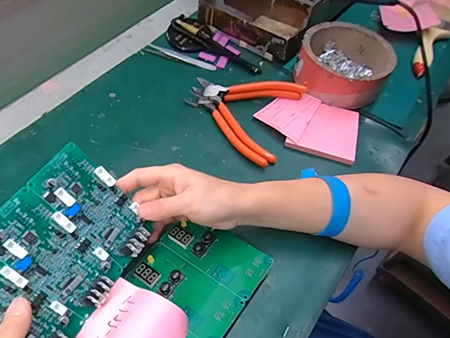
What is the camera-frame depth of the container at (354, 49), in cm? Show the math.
Opposite edges: (303, 36), (392, 71)
Physical size across the line of sight ≈ 13.4 cm
Apparent size = √((392 - 303)² + (71 - 36)²) = 96 px
Focal length ≈ 340 px
Distance from the camera = focal length × physical size / apparent size = 340 × 13.4 / 96 = 47.5 cm
